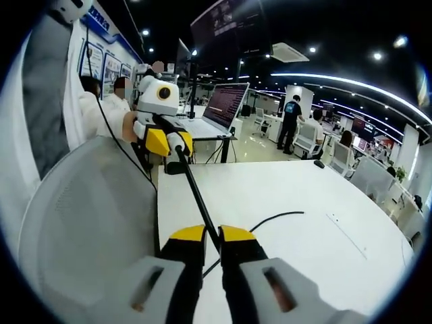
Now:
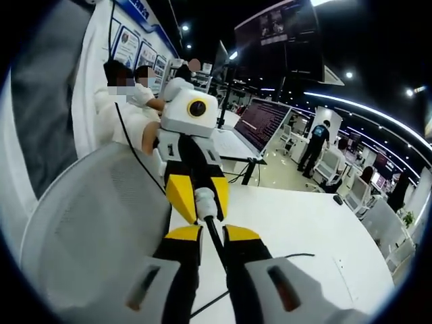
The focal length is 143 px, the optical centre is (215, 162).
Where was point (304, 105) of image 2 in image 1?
[274, 87]
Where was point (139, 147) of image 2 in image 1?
[120, 135]
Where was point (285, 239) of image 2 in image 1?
[270, 203]
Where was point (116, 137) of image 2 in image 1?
[100, 131]
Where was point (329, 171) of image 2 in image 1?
[308, 142]
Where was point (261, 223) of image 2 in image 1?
[243, 192]
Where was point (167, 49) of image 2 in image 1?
[130, 57]
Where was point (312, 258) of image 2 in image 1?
[303, 216]
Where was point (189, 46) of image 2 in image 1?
[151, 50]
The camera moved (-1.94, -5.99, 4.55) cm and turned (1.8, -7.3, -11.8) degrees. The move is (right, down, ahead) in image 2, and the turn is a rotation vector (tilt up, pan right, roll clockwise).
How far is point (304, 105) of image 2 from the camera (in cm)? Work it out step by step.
In image 1: (274, 87)
Lens distortion: too large to triangulate
Depth by eye: about 458.0 cm
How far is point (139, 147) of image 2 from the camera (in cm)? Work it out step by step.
In image 1: (120, 135)
Lens distortion: too large to triangulate
Depth by eye: about 24.0 cm
